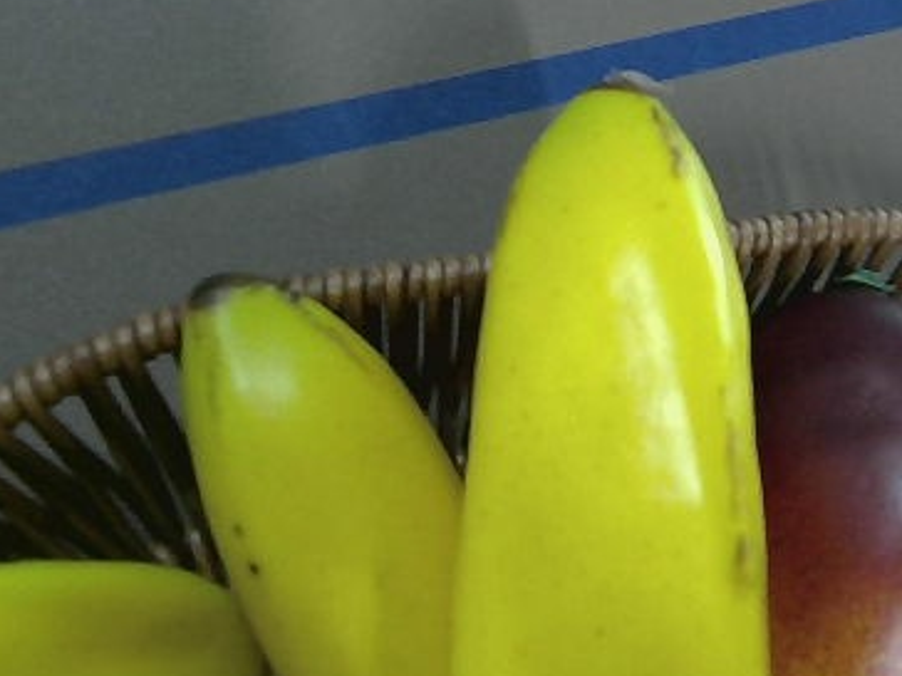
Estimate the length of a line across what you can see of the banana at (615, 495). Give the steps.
Real size ≈ 3.4 cm
Edge pixels: (467, 495), (759, 495)
Apparent size = 759 - 467 = 292 px
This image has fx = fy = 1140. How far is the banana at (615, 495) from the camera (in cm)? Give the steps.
Distance = focal length × real size / apparent size = 1140 × 3.4 / 292 = 13.3 cm
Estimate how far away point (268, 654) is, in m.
0.160
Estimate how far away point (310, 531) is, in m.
0.153
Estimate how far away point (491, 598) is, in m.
0.128
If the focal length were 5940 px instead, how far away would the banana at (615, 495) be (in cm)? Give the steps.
Distance = focal length × real size / apparent size = 5940 × 3.4 / 292 = 69.2 cm
